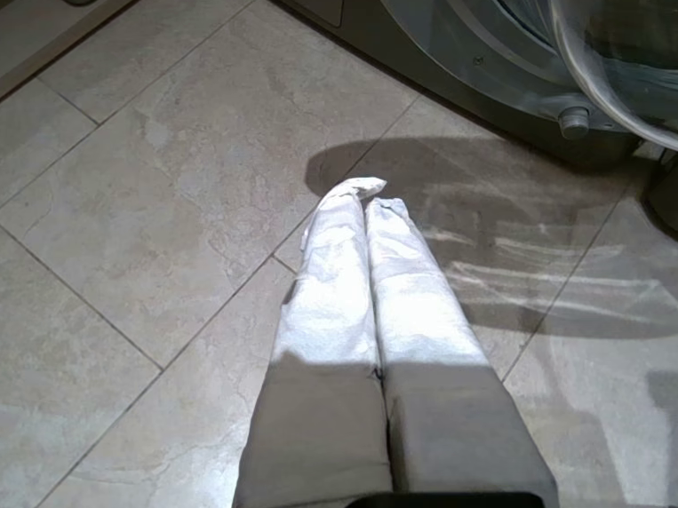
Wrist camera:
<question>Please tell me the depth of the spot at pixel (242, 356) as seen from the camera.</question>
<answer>753mm</answer>
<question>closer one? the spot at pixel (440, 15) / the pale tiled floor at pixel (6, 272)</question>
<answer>The spot at pixel (440, 15)</answer>
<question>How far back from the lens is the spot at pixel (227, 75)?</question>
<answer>945mm</answer>
